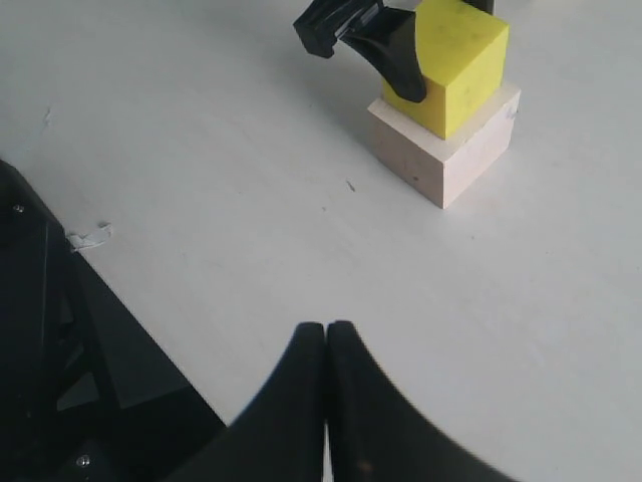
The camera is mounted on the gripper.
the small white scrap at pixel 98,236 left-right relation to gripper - left
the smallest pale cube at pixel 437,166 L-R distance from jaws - 88 millimetres right
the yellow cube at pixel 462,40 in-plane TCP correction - 91 millimetres right, 71 millimetres up
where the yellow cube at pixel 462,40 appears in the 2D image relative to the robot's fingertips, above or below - above
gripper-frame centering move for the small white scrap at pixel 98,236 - 214 millimetres left, 110 millimetres down
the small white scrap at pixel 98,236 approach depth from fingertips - 353 millimetres
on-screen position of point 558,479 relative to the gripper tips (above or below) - below
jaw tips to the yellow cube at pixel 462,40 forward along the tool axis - 232 millimetres
